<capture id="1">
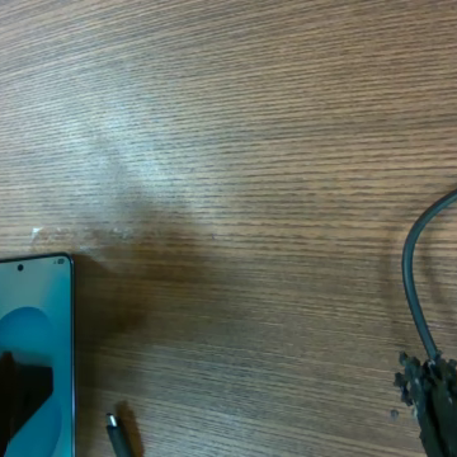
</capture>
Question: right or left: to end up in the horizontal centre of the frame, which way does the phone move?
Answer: right

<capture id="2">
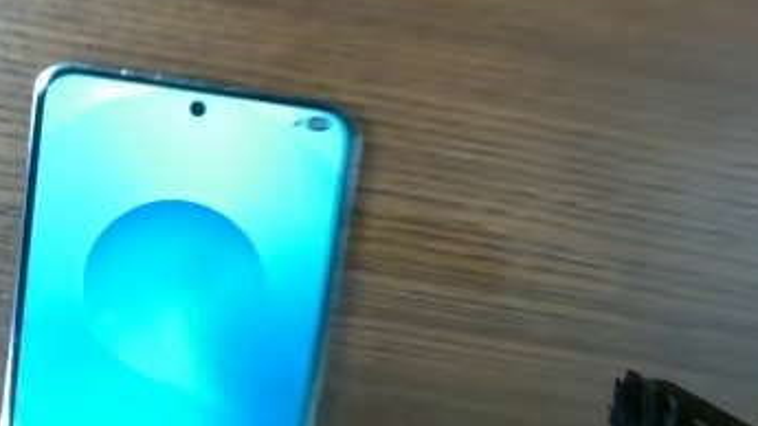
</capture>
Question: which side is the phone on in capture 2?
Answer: left

